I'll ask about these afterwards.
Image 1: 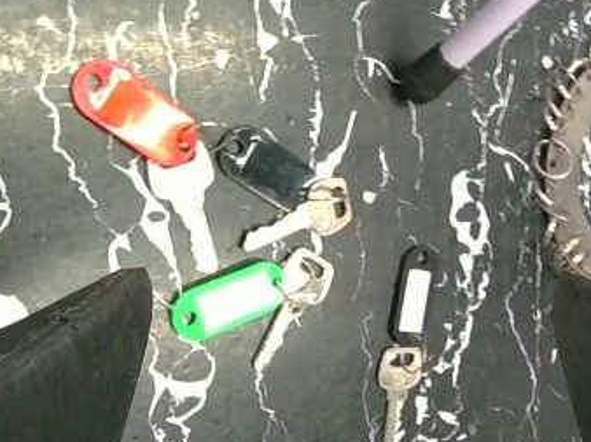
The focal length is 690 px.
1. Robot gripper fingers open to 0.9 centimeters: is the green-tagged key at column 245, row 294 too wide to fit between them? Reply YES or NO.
YES.
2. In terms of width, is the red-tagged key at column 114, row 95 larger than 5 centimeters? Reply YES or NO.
NO.
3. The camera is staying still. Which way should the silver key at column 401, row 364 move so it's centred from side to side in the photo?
left
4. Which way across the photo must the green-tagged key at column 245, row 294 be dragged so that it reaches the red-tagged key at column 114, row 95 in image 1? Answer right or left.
left
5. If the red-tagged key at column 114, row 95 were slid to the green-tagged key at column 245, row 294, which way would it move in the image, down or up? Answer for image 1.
down
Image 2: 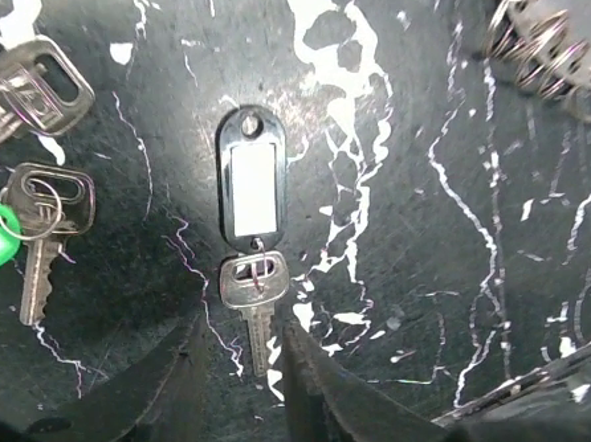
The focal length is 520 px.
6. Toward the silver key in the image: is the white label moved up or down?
down
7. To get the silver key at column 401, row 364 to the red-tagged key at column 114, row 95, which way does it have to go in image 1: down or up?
up
